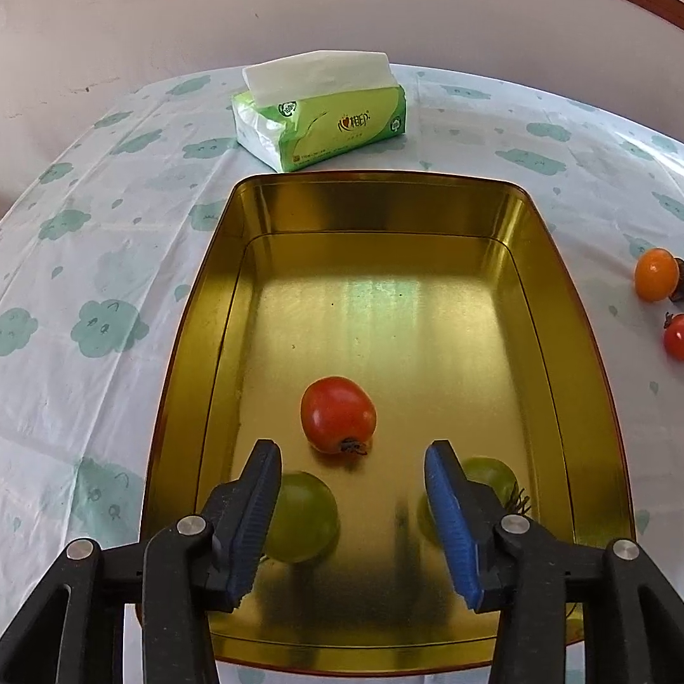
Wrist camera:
Does the width of the red tomato near (338, 414) exceed 1 cm?
[1] No
[2] Yes
-> 2
In this image, would the gold tin tray near (578, 325) be right or left of the green tissue pack near (321, 113)?
[1] left
[2] right
-> 2
So in this shot, is the gold tin tray near (578, 325) right or left of the red tomato near (338, 414)?
[1] left
[2] right
-> 2
camera-relative depth of the green tissue pack near (321, 113) versus the gold tin tray near (578, 325): farther or closer?
[1] farther
[2] closer
-> 1
vertically in the picture, does the red tomato near (338, 414) go down or up to reach the green tissue pack near (321, 113)?
[1] down
[2] up
-> 2
Seen from the camera, does the green tissue pack near (321, 113) appear closer or farther than the red tomato near (338, 414)?
[1] farther
[2] closer
-> 1
